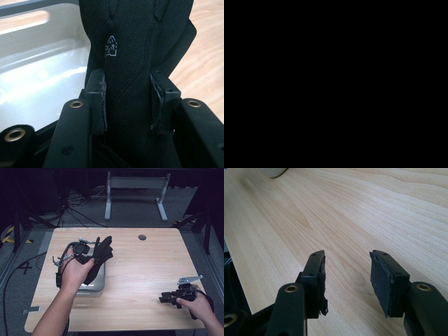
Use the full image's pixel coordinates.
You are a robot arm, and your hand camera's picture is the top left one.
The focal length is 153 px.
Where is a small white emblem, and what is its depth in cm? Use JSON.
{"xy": [110, 45], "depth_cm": 9.7}
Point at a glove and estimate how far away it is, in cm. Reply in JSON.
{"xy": [131, 78], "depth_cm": 9.4}
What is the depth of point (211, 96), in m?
0.313
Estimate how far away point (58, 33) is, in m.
0.266
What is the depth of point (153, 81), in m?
0.096
